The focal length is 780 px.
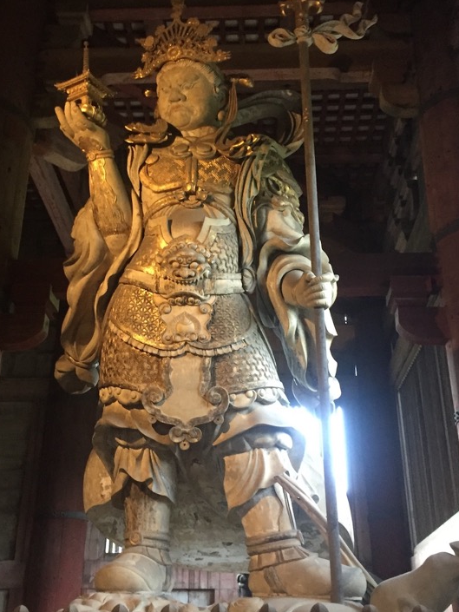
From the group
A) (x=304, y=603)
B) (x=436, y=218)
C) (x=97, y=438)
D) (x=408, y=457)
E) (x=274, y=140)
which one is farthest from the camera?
(x=408, y=457)

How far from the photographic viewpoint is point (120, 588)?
2360 millimetres

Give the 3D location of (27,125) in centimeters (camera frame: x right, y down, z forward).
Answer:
(-116, -103, 444)

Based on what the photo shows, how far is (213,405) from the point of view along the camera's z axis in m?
2.59

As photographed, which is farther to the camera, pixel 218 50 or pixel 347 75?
pixel 347 75

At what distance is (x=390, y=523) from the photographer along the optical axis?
6021mm

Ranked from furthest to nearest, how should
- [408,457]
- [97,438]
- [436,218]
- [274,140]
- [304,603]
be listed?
[408,457], [436,218], [274,140], [97,438], [304,603]

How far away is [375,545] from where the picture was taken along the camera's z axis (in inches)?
234

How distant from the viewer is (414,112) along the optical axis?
14.9ft

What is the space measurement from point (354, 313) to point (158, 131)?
154 inches

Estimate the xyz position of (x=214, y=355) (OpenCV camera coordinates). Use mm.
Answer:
(-51, 169, 2672)

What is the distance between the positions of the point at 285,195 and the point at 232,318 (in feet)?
2.11

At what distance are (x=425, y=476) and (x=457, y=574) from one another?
3.56 metres

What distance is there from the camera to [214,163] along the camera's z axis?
3.07 metres

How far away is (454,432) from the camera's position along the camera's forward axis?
4.88m

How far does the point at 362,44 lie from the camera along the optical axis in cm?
466

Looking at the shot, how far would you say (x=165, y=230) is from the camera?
2.90m

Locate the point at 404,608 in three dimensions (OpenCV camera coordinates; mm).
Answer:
(462, 799, 2075)

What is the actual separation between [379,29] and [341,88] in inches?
34.0

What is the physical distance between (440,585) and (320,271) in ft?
3.53

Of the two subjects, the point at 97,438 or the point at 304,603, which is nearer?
the point at 304,603

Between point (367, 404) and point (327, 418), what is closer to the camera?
point (327, 418)

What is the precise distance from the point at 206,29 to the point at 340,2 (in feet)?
6.12
